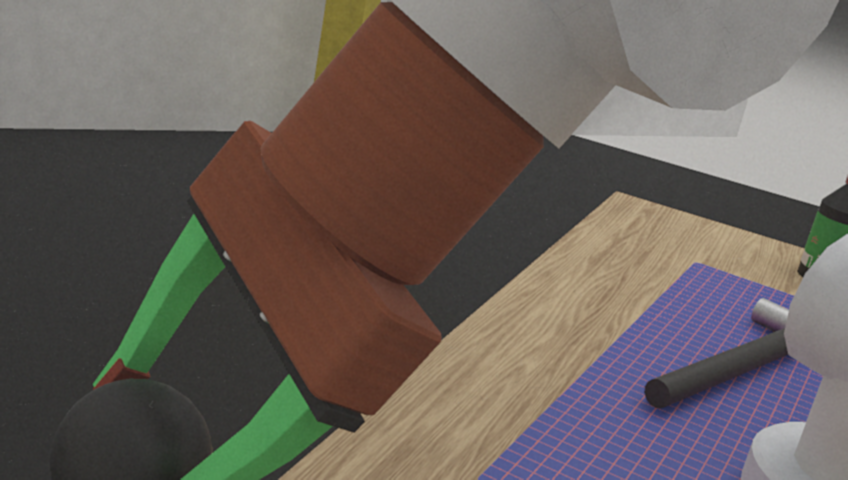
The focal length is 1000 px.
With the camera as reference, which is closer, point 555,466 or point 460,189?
point 460,189

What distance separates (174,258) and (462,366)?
475 mm

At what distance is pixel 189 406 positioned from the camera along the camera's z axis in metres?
0.362

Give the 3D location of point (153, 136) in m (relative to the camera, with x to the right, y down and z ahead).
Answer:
(-1.120, -0.428, 4.125)

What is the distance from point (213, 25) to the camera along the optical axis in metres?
4.166

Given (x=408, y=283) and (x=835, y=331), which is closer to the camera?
(x=408, y=283)

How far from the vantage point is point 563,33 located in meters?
0.290

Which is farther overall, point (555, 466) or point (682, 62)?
point (555, 466)

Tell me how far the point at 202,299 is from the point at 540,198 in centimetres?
191.3

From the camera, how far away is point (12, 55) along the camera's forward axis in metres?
3.784

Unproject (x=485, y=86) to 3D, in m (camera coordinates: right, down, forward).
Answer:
(0.019, -0.046, 0.301)

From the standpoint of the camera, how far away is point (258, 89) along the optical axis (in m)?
4.395

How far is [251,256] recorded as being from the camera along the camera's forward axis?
1.114ft

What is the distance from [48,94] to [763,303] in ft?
11.410

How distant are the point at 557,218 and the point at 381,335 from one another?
385.9 centimetres

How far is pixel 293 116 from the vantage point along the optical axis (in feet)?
1.060

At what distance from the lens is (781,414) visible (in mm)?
851
